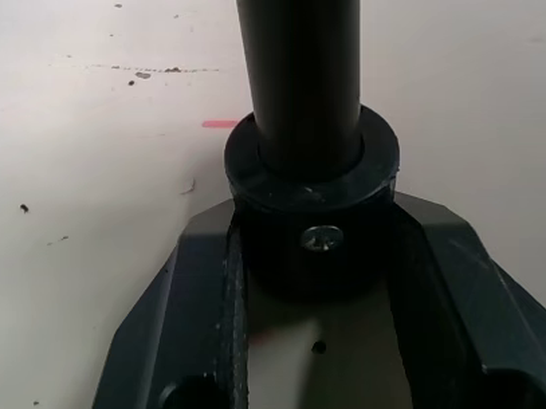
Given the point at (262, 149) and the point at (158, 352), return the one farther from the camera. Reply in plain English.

The point at (262, 149), by depth.

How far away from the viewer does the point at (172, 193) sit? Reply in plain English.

It's about 11.3 cm away.

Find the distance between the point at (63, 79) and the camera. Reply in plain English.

13.6 cm or so.

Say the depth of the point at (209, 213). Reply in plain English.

Approximately 8.6 cm.

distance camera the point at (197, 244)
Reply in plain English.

I'd say 7.5 cm.

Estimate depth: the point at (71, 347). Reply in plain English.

The depth is 9.4 cm.

